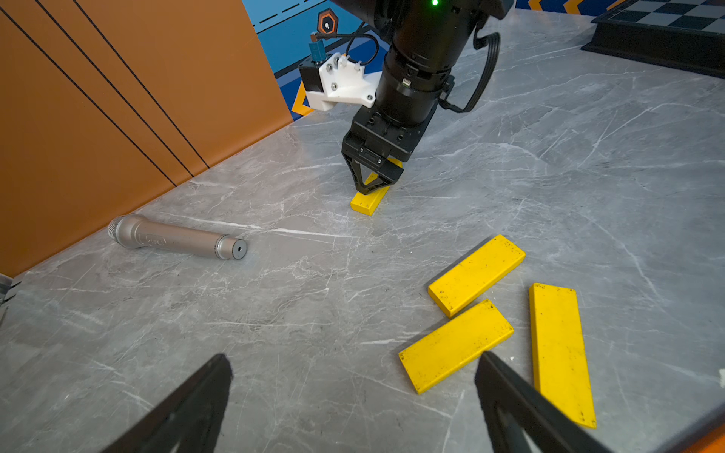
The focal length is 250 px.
Right or left: which way to slide the gripper toward the grey metal cylinder located at column 134, row 231?
Answer: left
On which side, left or right, of the fingers is the bright yellow rectangular block located at column 449, row 348?
Answer: right
Tell me the along-axis distance from the gripper's tips to the skewed yellow block located at column 363, row 203. I need it in centimetres. Number only.
Answer: 23.5
left shift needed to align gripper with the skewed yellow block located at column 363, row 203?
Answer: No
Would the gripper still be short of the grey metal cylinder located at column 134, row 231 after advancing 20 cm in the direction it points?
Answer: Yes
Robot, how far forward along the approach axis is the bright yellow rectangular block located at column 449, row 348 from your fingertips, in centimetres? Number only.
Answer: 7.9
